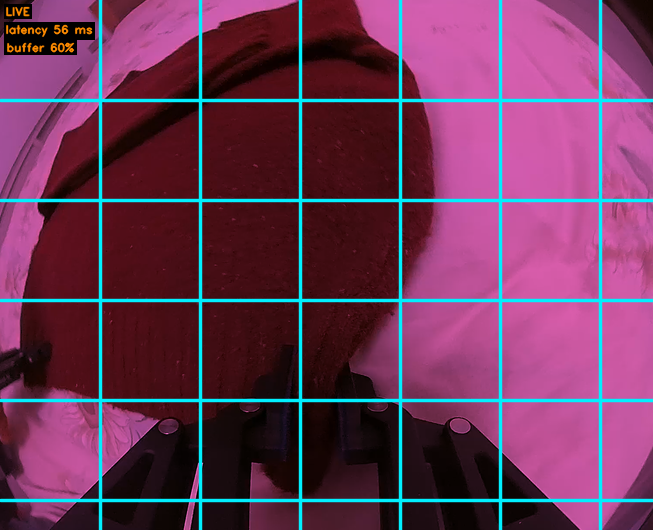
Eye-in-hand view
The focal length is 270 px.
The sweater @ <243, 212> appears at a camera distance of 5.4 in.
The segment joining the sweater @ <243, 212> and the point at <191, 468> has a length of 4.8 in.
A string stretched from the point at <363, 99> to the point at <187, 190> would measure 4.8 in.
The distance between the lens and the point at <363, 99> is 5.4 in.
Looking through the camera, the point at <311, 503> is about 3.9 in away.
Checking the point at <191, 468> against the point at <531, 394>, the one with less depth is the point at <191, 468>.
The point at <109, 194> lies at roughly 7.2 in from the camera.
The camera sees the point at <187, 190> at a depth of 6.0 in.
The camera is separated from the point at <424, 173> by 4.7 in.
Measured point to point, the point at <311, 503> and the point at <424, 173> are 7.0 in apart.
